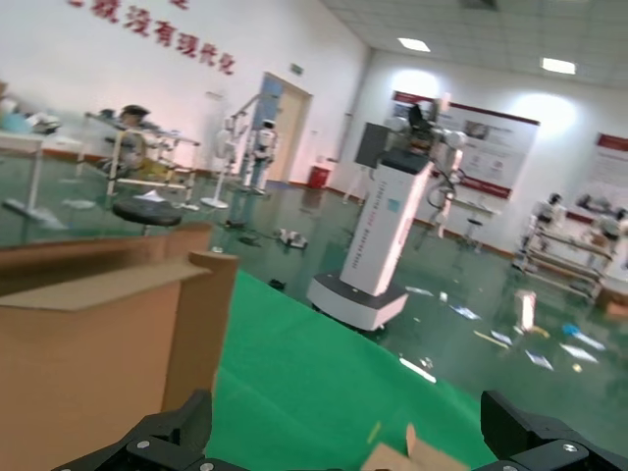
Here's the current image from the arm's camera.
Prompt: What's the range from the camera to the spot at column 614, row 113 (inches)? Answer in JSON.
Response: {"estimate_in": 258.8}

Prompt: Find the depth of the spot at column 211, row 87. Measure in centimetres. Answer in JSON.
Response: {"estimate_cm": 610.6}

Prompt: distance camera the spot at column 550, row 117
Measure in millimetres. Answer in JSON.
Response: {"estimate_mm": 6939}

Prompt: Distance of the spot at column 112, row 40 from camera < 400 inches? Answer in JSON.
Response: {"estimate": true}

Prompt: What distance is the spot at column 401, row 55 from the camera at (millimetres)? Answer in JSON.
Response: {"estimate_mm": 7955}

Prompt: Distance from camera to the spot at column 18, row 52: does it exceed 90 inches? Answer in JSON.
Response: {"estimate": true}

